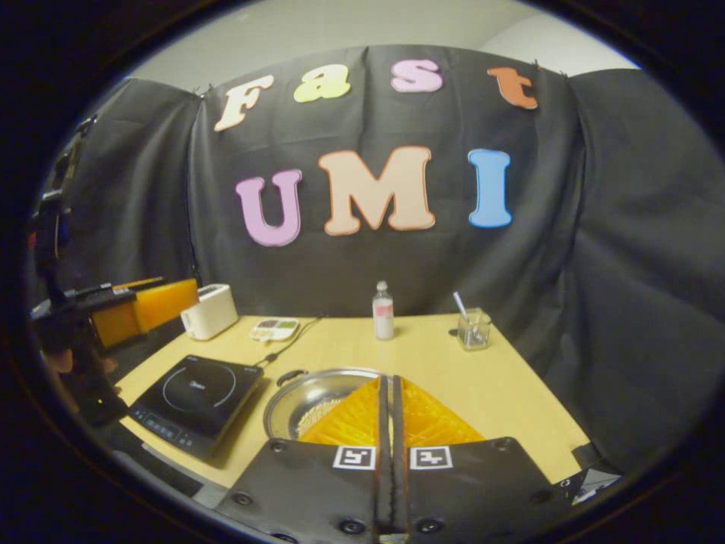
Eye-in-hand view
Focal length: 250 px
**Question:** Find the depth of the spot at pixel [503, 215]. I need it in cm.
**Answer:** Around 72.9 cm

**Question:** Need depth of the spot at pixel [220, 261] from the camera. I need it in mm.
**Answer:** Around 885 mm

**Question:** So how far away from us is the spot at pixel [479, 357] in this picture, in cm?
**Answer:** Around 55.3 cm

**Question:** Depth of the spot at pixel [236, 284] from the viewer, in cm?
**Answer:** Around 90.6 cm

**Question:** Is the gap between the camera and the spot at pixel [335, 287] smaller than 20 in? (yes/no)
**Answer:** No

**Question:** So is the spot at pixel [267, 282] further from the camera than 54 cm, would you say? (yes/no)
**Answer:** Yes

